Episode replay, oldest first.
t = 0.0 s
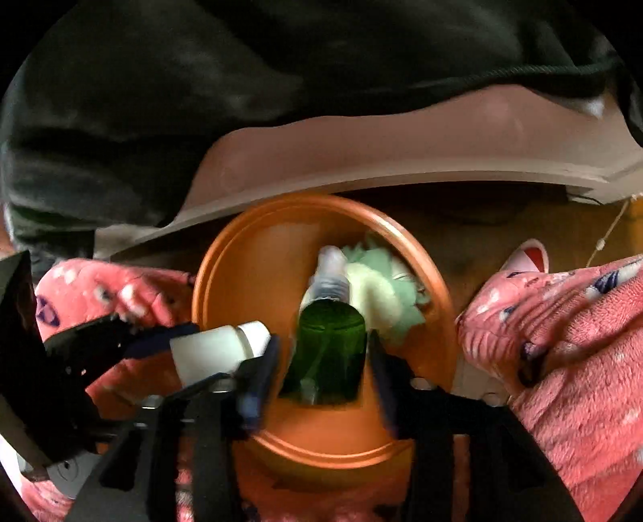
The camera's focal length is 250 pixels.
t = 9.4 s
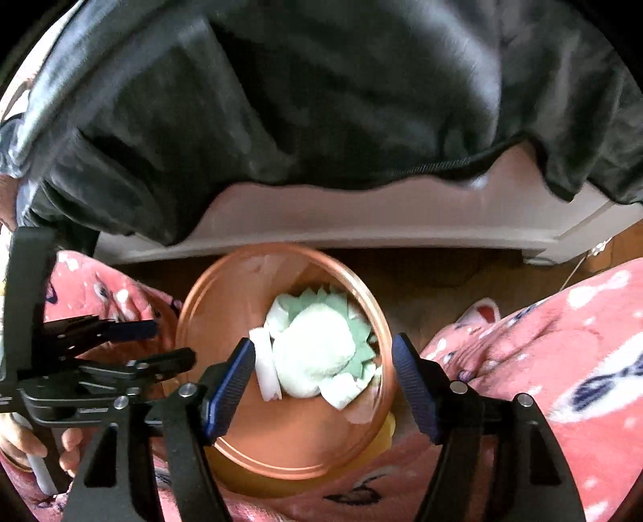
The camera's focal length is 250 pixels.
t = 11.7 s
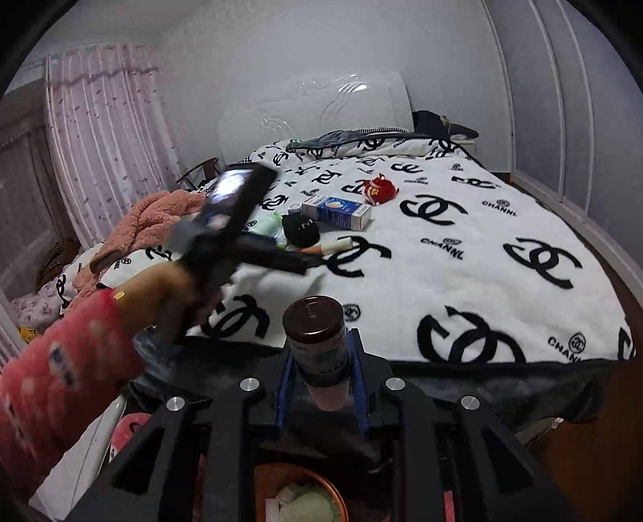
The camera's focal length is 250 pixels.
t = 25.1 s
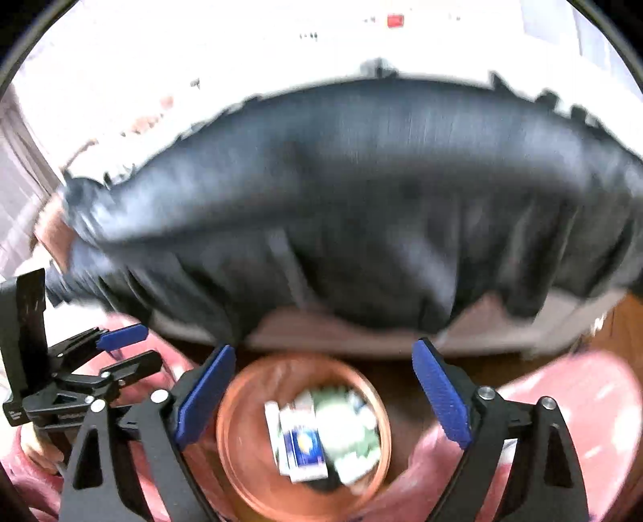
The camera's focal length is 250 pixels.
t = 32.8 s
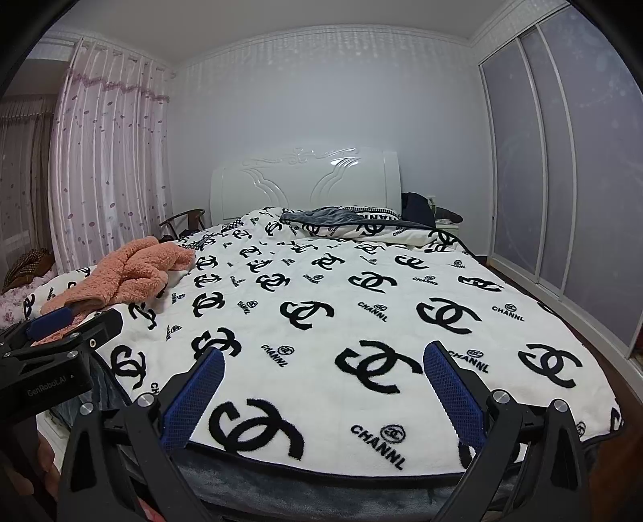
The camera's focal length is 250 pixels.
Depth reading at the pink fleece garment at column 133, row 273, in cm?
48.5 cm
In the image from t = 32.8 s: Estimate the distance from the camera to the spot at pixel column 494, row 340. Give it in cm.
31.8 cm
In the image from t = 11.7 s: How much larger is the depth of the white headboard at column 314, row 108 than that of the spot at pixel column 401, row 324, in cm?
152.6 cm
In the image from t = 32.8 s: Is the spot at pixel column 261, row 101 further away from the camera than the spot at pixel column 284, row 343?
yes
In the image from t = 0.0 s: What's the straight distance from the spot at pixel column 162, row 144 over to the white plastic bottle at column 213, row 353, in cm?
13.0 cm
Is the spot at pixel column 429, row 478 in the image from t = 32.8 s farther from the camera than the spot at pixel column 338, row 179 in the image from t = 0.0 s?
no
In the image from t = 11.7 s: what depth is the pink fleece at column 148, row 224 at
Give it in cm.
55.9 cm
